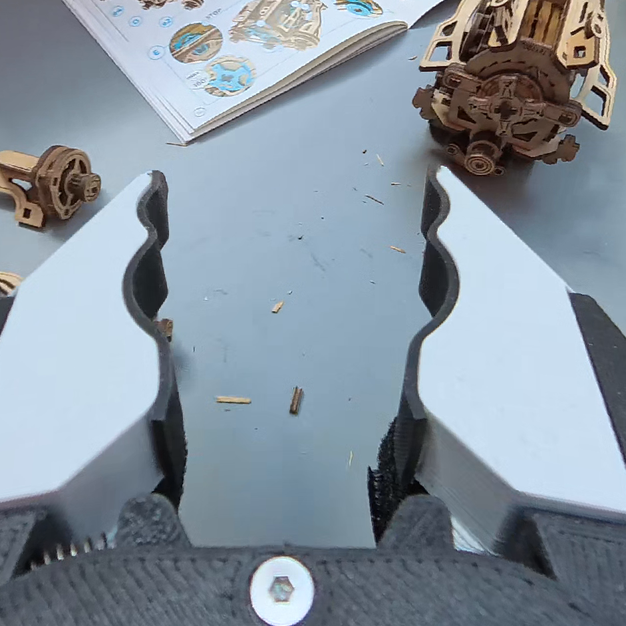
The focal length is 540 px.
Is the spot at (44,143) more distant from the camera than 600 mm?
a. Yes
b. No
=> b
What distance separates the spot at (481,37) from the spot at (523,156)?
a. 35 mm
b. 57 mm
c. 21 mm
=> b
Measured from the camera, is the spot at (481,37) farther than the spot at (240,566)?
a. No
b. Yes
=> b
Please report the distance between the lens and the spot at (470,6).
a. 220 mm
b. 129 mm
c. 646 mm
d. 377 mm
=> a
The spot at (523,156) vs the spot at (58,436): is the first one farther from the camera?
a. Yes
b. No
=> a
